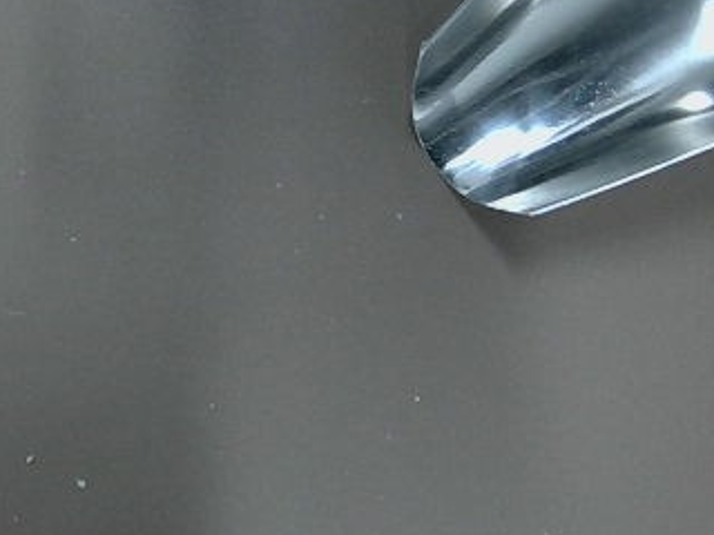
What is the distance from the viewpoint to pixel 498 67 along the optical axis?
0.35 metres

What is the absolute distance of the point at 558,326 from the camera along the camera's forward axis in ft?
1.20

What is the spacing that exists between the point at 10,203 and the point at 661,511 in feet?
0.81

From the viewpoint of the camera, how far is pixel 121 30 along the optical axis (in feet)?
1.18

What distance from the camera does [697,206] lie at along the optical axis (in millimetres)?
373

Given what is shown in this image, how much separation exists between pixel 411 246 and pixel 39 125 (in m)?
0.14

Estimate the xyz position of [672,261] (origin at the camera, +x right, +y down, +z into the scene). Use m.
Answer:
(0.108, -0.003, 0.371)

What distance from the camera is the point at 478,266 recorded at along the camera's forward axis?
1.198ft

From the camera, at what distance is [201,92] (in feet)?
1.18

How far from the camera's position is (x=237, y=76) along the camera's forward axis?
36.1 cm

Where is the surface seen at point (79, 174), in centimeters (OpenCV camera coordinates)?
(-9.8, -3.2, 35.4)

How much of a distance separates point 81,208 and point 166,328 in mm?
52

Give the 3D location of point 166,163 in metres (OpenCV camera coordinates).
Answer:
(-0.067, -0.036, 0.357)

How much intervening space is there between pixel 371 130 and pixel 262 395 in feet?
0.33

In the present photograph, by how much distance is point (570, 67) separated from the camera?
0.35 m

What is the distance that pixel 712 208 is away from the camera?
374 millimetres

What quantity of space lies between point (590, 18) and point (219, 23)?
0.13m

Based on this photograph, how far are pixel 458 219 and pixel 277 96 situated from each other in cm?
7.7
